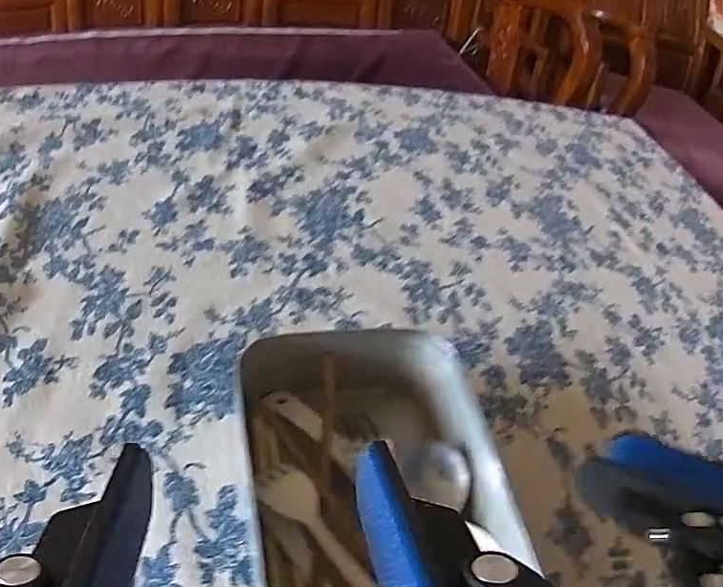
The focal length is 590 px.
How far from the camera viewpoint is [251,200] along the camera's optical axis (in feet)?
1.627

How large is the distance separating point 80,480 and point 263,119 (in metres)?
0.448

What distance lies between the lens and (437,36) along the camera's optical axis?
4.232 feet

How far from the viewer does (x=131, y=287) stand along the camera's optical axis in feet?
1.296

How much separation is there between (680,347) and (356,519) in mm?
342

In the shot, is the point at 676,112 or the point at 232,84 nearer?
the point at 232,84

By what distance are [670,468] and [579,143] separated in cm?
63.7

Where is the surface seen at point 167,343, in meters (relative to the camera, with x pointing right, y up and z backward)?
(-0.125, -0.033, -0.365)

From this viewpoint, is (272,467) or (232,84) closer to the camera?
(272,467)

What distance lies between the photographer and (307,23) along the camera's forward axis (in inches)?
49.12

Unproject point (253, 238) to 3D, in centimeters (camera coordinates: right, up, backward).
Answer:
(-8.4, 4.4, -45.8)

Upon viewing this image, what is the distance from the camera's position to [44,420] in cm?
30.2

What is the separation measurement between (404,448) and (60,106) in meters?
0.536

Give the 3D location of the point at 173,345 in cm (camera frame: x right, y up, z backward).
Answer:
(-12.1, -3.4, -36.5)

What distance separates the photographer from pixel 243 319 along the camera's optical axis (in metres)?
0.393

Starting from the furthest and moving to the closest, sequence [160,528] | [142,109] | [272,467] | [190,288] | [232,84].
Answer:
[232,84] → [142,109] → [190,288] → [272,467] → [160,528]

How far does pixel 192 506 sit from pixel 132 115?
448mm

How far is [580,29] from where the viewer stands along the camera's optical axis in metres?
0.837

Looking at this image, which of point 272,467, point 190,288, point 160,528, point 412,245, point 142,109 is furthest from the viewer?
point 142,109

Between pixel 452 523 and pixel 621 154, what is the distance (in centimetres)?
75.7

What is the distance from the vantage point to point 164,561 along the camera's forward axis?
259 millimetres

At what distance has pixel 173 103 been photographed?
0.620 metres

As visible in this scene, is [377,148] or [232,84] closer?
[377,148]
